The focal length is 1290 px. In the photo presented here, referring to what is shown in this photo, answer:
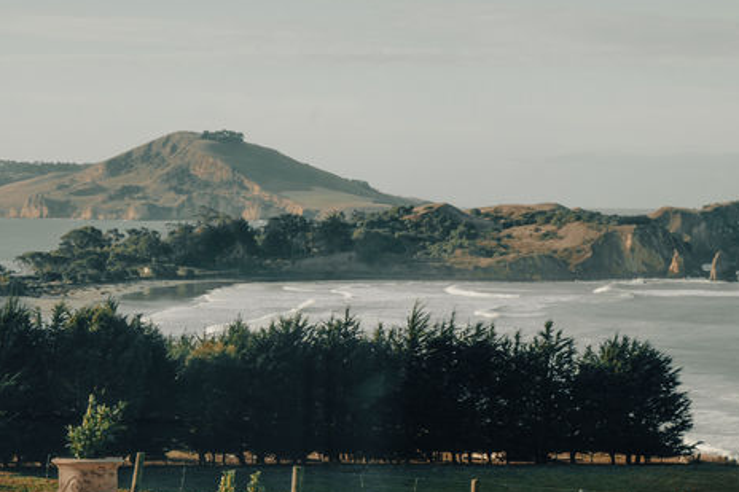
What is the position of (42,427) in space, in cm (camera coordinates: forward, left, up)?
(5013, 1296, -720)

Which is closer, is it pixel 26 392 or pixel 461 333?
pixel 26 392

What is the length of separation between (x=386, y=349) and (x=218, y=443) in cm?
908

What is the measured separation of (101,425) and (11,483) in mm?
28053

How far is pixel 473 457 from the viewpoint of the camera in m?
58.3

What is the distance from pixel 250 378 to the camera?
54.3m

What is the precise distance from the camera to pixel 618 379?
187 ft

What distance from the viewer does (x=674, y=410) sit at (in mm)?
57444

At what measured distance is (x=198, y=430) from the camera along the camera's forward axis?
2115 inches

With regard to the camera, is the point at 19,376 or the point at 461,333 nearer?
the point at 19,376

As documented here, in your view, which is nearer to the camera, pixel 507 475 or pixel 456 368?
pixel 507 475

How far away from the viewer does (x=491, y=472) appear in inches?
1924

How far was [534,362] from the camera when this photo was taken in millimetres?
57520

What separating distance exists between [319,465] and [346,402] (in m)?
4.02

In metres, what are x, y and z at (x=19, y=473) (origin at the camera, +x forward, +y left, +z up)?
(46.96, 13.00, -8.48)

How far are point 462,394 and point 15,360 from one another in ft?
63.2

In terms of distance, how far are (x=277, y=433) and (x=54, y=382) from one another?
9670 millimetres

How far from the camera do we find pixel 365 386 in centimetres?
5569

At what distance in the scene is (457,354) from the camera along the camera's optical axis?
5763cm

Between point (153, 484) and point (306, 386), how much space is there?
14027mm

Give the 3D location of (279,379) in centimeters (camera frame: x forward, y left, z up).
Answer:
(5493, 386, -575)
